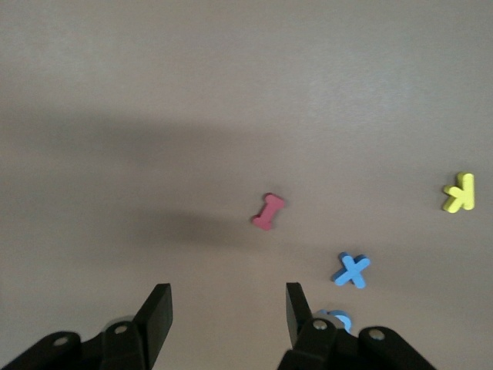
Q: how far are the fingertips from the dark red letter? ~10.6 cm.
